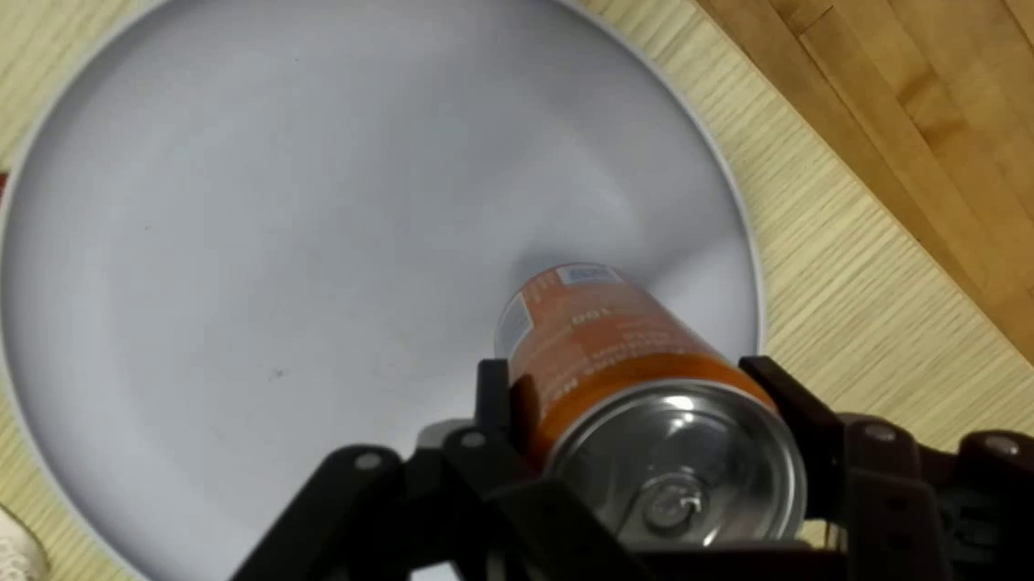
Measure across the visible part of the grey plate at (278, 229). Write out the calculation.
Physical span ~ 24.5 cm
Edges: (10, 385), (663, 82)
Span in pixels = sqrt((663 - 10)**2 + (385 - 82)**2) = 720 px
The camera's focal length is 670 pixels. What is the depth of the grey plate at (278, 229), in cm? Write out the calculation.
Depth = focal length * physical span / span in pixels = 670 * 24.5 / 720 = 22.8 cm
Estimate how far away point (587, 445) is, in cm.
13.1
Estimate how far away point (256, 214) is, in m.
0.23
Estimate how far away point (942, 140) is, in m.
0.96
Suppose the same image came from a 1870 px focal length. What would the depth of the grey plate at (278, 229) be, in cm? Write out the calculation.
Depth = focal length * physical span / span in pixels = 1870 * 24.5 / 720 = 63.6 cm
